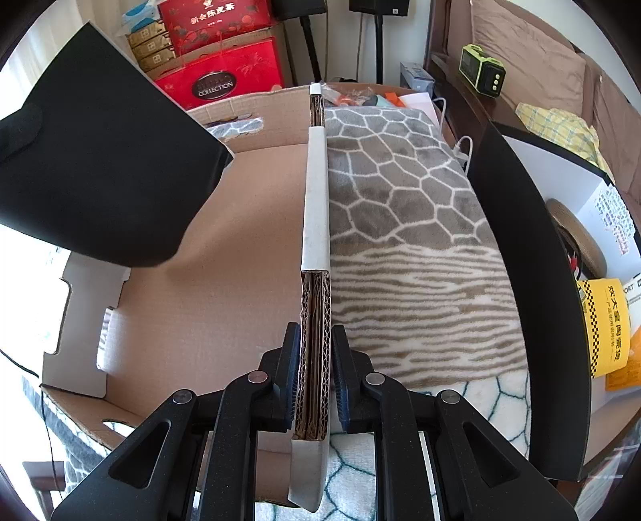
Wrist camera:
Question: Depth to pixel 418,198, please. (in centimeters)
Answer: Approximately 17.4 centimetres.

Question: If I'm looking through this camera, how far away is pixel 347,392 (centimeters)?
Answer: It's about 7.3 centimetres away.

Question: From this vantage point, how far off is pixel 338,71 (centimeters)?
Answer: It's roughly 72.5 centimetres from the lens.

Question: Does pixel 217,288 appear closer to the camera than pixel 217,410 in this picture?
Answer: No.

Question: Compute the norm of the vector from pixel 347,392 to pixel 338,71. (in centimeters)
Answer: Just about 102.1 centimetres.

